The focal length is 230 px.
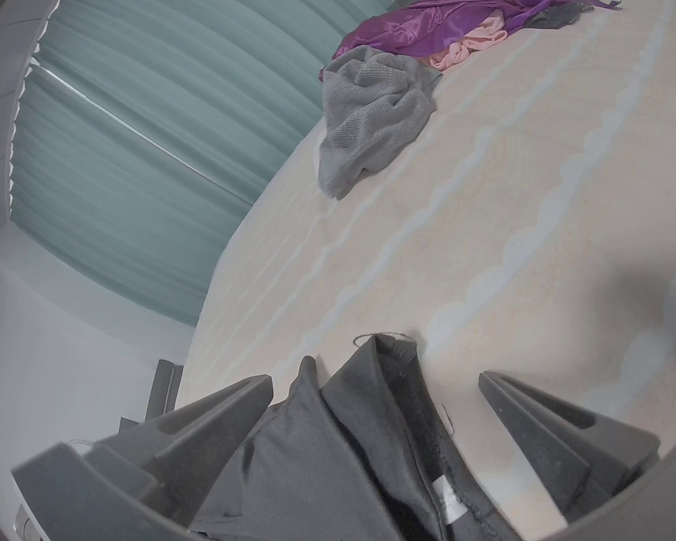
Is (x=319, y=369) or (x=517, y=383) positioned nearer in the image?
(x=517, y=383)

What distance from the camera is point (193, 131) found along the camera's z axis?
1199 millimetres

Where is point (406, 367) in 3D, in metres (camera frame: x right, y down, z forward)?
(0.034, 0.051, 0.109)

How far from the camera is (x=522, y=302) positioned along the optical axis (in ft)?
0.28

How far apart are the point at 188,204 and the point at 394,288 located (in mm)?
1854

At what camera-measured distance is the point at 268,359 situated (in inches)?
9.99

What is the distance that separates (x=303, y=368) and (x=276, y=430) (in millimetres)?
59

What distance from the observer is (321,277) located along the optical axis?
0.24 metres

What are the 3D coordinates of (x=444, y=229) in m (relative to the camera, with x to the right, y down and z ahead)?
(0.070, -0.027, 0.137)

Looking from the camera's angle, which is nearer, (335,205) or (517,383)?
(517,383)

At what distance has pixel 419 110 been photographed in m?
0.21

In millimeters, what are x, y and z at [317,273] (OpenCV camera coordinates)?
(-22, 3, 246)

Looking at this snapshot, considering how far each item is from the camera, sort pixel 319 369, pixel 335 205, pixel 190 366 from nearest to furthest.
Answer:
pixel 319 369, pixel 335 205, pixel 190 366

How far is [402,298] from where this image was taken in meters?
0.14

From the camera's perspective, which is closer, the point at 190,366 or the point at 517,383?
the point at 517,383

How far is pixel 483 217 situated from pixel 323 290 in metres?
0.15

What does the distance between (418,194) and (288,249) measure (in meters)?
0.24

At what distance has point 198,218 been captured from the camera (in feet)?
5.25

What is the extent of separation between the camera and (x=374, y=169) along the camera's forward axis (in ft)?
0.80

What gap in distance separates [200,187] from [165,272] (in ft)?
3.20

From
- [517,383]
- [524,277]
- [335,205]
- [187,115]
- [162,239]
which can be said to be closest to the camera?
[517,383]

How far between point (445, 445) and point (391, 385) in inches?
1.53

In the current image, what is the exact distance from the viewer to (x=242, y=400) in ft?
0.24
